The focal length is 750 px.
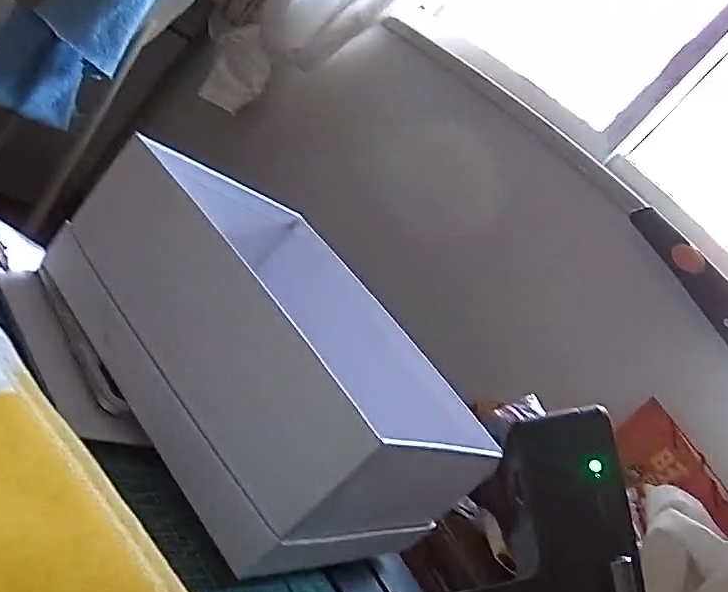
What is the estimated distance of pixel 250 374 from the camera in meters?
0.40

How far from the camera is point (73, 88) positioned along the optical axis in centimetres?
116.2

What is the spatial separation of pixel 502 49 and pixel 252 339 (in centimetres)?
122.0

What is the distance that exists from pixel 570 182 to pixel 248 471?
94.9 cm

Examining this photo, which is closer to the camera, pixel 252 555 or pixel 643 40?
pixel 252 555

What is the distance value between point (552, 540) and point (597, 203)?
101.3 cm

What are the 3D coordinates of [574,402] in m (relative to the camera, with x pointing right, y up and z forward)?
(0.318, -0.146, 1.087)

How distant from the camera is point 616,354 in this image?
1.07 metres

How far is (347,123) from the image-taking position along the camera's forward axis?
4.865ft

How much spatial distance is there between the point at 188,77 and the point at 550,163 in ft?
3.03

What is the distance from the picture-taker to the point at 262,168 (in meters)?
1.57

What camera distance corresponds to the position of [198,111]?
169.2 centimetres

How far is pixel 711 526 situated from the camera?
81.7 cm

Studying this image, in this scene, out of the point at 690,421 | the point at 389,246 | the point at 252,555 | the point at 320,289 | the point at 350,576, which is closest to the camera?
the point at 252,555

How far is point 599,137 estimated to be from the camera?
124.7 centimetres

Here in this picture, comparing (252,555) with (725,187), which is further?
(725,187)

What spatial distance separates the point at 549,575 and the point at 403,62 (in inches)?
53.41

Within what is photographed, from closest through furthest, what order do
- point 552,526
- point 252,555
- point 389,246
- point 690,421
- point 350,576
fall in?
point 552,526
point 252,555
point 350,576
point 690,421
point 389,246

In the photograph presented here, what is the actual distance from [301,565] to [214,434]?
10.1 centimetres

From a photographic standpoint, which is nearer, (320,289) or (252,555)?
(252,555)

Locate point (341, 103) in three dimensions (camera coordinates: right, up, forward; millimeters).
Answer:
(-36, 400, 1504)

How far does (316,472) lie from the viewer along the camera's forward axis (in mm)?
370

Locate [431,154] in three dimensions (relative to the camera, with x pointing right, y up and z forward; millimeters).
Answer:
(127, 266, 1364)
